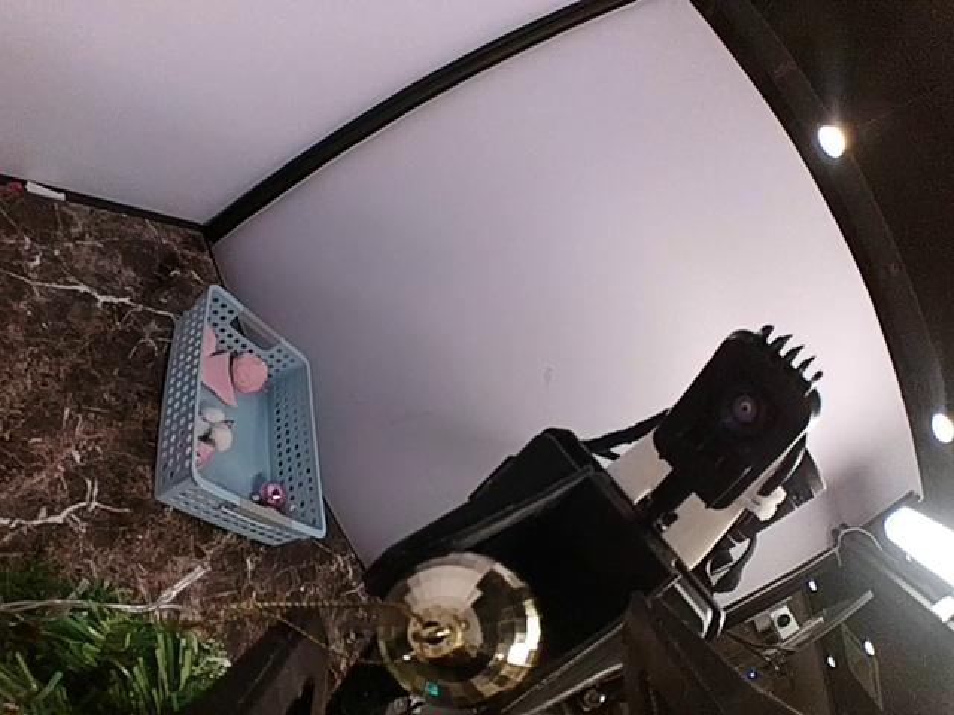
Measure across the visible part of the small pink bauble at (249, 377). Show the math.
Physical size ~ 5.5 cm
Edges: (249, 353), (249, 392)
Size in the image = 392 - 353 = 39 px
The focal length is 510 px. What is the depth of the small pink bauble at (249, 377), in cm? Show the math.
Distance = focal length * physical size / size in the image = 510 * 5.5 / 39 = 71.9 cm
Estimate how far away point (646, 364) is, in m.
0.738
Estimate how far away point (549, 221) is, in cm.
75.4
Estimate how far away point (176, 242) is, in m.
0.693
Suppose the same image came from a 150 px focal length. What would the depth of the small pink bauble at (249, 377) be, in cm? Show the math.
Distance = focal length * physical size / size in the image = 150 * 5.5 / 39 = 21.2 cm
